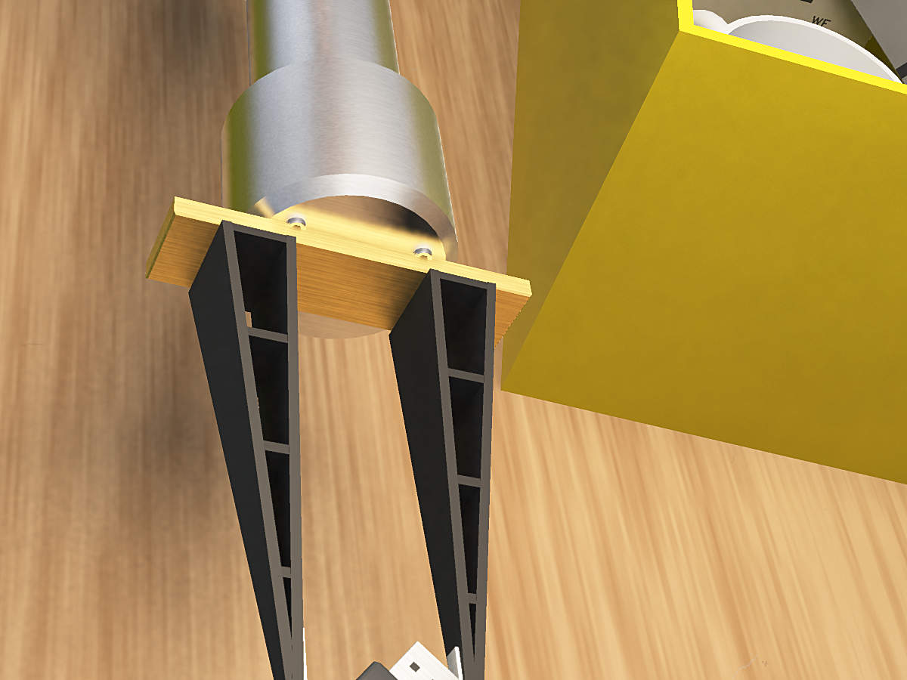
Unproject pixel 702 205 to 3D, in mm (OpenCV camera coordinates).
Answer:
(79, -43, 473)

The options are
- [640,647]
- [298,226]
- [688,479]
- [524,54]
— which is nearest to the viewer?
[298,226]

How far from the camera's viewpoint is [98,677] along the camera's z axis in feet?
1.420

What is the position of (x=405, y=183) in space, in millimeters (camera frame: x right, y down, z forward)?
(-12, -38, 363)

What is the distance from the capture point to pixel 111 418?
0.491 meters

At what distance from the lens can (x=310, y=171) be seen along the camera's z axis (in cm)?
35.9

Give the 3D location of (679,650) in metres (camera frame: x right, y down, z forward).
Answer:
(0.075, 0.103, 0.496)

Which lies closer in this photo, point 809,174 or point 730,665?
point 809,174

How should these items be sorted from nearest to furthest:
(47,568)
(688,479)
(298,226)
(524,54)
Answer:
(298,226) → (47,568) → (688,479) → (524,54)

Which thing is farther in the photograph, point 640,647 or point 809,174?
point 640,647

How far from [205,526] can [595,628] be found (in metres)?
0.132

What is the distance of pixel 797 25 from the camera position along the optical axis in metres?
0.569

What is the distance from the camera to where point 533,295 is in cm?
52.9

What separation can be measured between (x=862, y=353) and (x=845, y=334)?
0.012 metres

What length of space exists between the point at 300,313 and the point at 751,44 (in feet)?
0.504

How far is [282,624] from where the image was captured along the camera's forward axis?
11.70 inches

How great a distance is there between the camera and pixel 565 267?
49.7 centimetres

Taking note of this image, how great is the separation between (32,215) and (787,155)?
0.877 ft

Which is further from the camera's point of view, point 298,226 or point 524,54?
point 524,54

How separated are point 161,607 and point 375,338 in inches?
5.44

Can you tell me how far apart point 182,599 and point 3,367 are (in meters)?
0.103

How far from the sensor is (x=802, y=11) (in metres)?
0.671

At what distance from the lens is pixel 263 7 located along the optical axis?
0.425 metres
